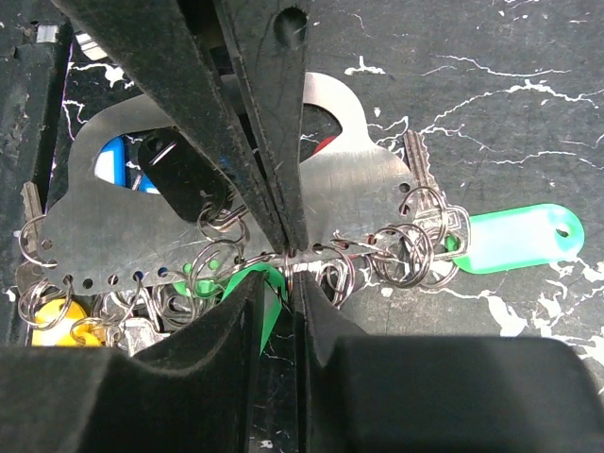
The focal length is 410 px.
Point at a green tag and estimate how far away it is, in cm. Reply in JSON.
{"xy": [526, 236], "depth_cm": 15.1}
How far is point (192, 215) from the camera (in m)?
0.16
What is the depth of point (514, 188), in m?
0.16
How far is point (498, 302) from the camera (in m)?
0.15
